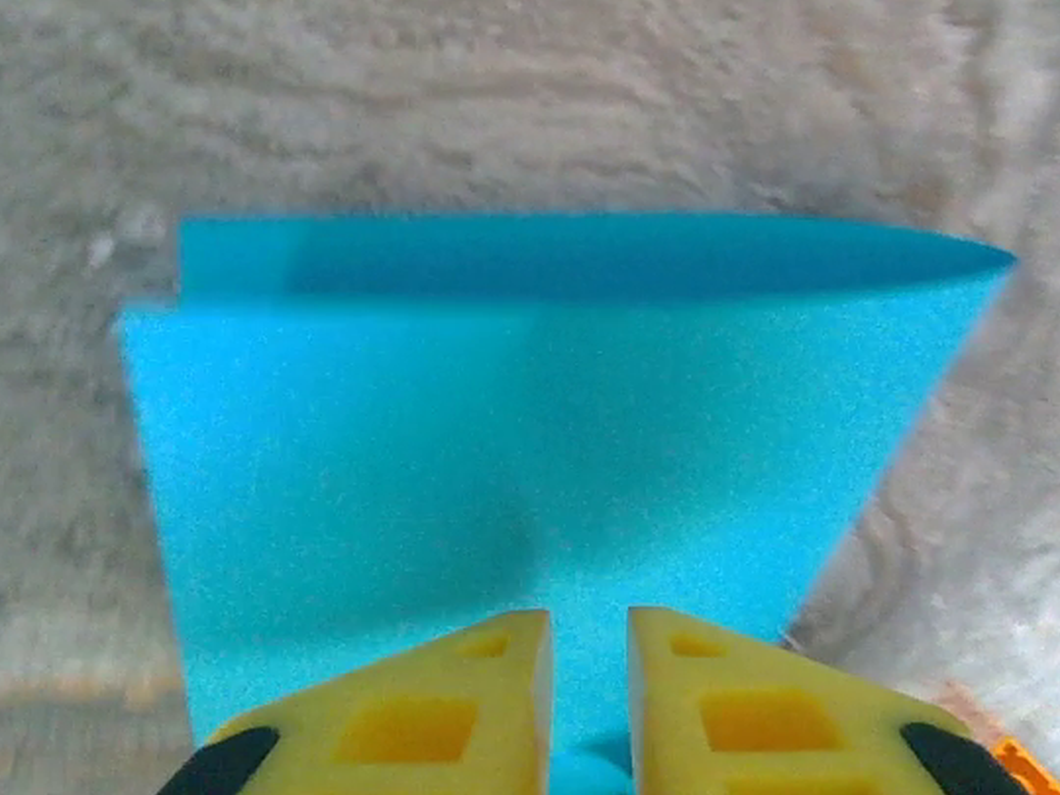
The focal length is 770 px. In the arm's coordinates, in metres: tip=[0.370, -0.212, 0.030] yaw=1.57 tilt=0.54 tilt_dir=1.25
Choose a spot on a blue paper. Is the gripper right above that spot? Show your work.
Blue paper: at (419, 426)
Going straight down, the gripper lands at: (547, 591)
Error right in the picture ~ -0.014 m
Error up in the picture ~ 0.035 m
Picture right, in the arm's axes = (cos(yaw), sin(yaw)) = (cos(1.57), sin(1.57)) = (0.001, 1.000)
Picture up, in the arm's axes = (-sin(yaw), cos(yaw)) = (-1.000, 0.001)
Move = error right * picture right + error up * picture up = -0.014 * (0.001, 1.000) + 0.035 * (-1.000, 0.001) = (-0.035, -0.014) m
Target = tip + move = (0.370, -0.212) + (-0.035, -0.014) = (0.335, -0.226) m
Length of the move = sqrt((-0.035)**2 + (-0.014)**2) = 0.038 m
Lined up (within 0.02 m)? 0.038 >= 0.02, so no
